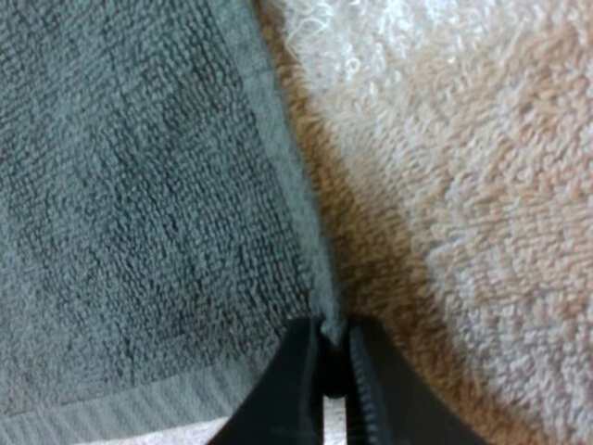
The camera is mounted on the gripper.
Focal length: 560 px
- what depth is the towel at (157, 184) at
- ~131mm.
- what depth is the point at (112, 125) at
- ~132mm.
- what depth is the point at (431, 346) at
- ~113mm.
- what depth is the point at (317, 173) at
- ~115mm.
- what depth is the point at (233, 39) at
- ~115mm.
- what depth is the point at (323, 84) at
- ~111mm.
